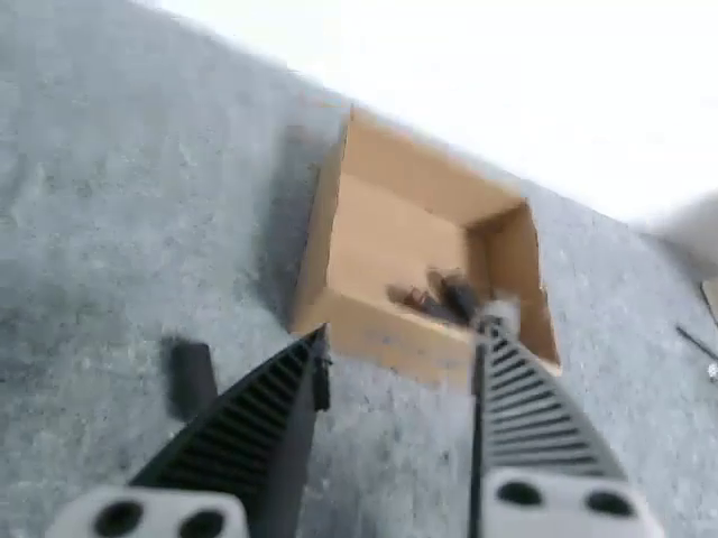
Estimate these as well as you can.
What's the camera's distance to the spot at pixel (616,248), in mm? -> Around 493 millimetres.
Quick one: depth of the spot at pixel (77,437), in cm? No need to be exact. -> Around 21 centimetres.
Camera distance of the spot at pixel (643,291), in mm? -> Around 470 millimetres.
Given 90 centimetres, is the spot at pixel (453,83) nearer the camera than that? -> Yes.
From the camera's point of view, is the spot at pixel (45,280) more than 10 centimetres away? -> Yes.
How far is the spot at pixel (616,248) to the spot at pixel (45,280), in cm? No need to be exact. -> Around 47 centimetres.
